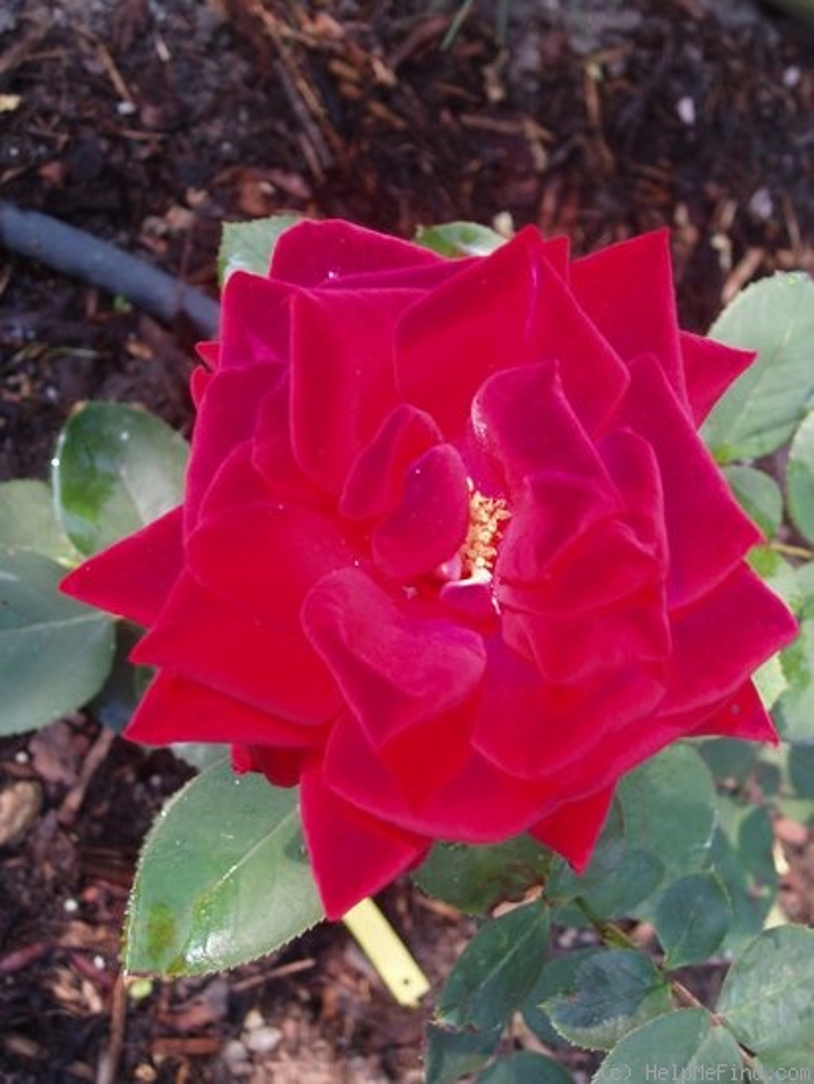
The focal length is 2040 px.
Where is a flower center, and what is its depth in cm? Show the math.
Pixel: (483, 533)
Edge pixels: (475, 578), (489, 497)
Size in pixels = √((489 - 475)² + (578 - 497)²) = 82 px
Actual size ≈ 1.3 cm
Depth = focal length · actual size / size in pixels = 2040 · 1.3 / 82 = 32.3 cm
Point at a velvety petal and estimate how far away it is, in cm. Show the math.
Pixel: (686, 489)
Edge pixels: (643, 357), (718, 582)
Size in pixels = √((718 - 643)² + (582 - 357)²) = 237 px
Actual size ≈ 3.4 cm
Depth = focal length · actual size / size in pixels = 2040 · 3.4 / 237 = 29.3 cm
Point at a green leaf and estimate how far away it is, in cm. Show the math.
Pixel: (219, 878)
Edge pixels: (158, 972), (278, 789)
Size in pixels = √((278 - 158)² + (972 - 789)²) = 219 px
Actual size ≈ 3.7 cm
Depth = focal length · actual size / size in pixels = 2040 · 3.7 / 219 = 34.5 cm
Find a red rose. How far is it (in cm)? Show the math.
Pixel: (446, 548)
Edge pixels: (304, 826), (647, 235)
Size in pixels = √((647 - 304)² + (826 - 235)²) = 683 px
Actual size ≈ 9.8 cm
Depth = focal length · actual size / size in pixels = 2040 · 9.8 / 683 = 29.3 cm
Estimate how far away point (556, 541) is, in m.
0.290
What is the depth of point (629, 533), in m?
0.282
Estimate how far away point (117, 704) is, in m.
0.412
